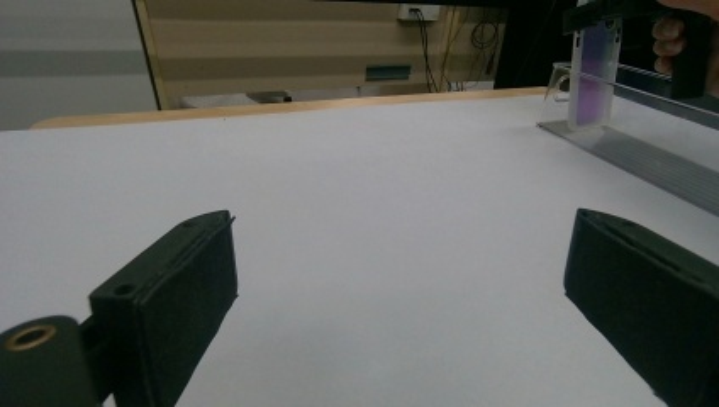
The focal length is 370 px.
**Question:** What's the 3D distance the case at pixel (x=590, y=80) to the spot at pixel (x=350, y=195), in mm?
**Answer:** 304 mm

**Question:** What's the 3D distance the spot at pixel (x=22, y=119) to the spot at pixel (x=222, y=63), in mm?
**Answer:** 653 mm

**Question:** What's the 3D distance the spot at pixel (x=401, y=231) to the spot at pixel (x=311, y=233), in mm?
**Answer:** 61 mm

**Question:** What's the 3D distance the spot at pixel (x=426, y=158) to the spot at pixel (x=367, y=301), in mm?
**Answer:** 193 mm

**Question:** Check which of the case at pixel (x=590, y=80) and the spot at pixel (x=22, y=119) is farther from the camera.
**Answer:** the spot at pixel (x=22, y=119)

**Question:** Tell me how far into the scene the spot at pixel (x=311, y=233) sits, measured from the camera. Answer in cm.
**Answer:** 24 cm

